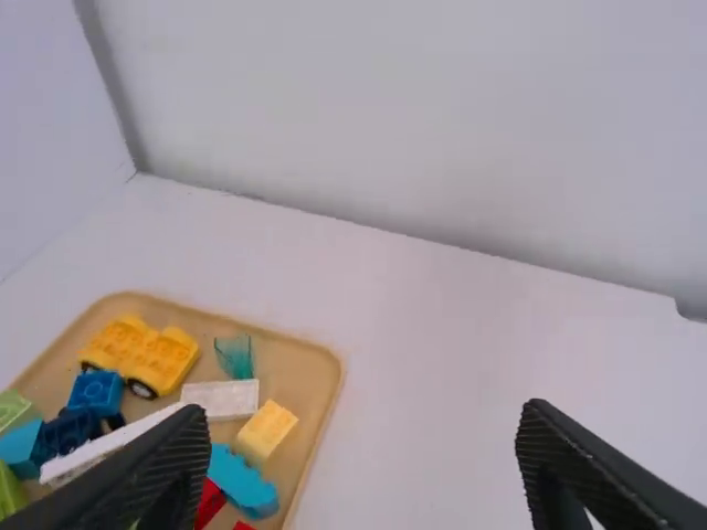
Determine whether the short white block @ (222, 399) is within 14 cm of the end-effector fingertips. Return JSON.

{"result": false}

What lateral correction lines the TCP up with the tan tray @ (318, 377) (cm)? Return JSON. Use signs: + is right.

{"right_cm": -4.1}

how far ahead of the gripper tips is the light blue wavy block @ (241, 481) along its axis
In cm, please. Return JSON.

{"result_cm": 13.3}

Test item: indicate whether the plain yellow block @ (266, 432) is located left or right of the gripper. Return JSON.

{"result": "left"}

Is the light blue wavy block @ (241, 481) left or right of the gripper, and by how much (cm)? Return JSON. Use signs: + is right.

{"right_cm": -8.5}

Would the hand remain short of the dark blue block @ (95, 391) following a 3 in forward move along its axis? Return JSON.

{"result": true}

